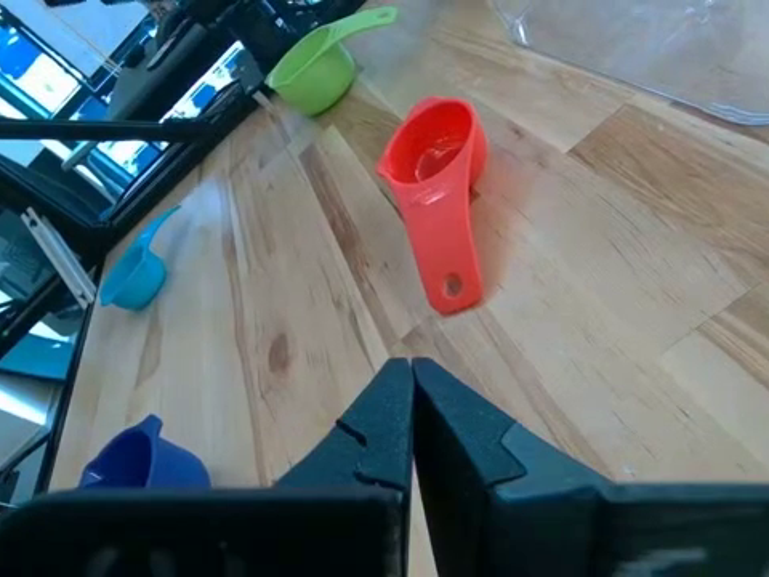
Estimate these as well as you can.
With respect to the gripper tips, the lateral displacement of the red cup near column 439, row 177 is 0.029 metres to the right.
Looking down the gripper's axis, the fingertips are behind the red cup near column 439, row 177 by 0.185 metres.
